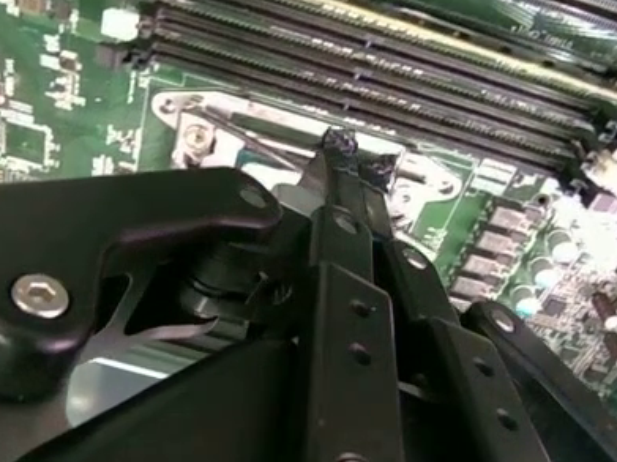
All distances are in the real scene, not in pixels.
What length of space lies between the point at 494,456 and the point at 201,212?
5.6 centimetres

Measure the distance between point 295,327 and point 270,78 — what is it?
0.109 metres

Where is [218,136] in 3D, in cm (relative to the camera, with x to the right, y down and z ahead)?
(-2.8, -2.9, 19.4)

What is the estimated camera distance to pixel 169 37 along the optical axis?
0.600 feet

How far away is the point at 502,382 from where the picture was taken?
0.092 meters

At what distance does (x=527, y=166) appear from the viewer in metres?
0.195

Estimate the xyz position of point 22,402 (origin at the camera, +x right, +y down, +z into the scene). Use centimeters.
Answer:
(-3.3, 2.0, 7.0)

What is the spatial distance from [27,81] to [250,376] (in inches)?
6.13

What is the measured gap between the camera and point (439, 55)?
17.7 cm

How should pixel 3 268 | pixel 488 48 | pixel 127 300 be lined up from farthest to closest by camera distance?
1. pixel 488 48
2. pixel 127 300
3. pixel 3 268

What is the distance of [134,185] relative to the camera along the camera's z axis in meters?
0.098

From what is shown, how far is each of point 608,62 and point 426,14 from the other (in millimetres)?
54

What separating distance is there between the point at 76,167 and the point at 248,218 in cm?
13.0

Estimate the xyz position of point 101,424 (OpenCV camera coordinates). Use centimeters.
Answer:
(-2.2, 2.0, 6.5)

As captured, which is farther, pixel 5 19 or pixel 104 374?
pixel 104 374

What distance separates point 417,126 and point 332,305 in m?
0.116

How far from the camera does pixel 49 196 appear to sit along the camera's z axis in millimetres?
86

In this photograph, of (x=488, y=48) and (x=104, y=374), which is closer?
(x=488, y=48)

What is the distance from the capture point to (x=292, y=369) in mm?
83

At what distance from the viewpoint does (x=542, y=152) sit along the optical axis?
0.195 meters

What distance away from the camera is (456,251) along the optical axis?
222 mm

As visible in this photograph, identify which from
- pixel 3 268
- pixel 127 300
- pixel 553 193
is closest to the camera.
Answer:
pixel 3 268

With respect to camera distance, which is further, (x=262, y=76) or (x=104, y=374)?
(x=104, y=374)
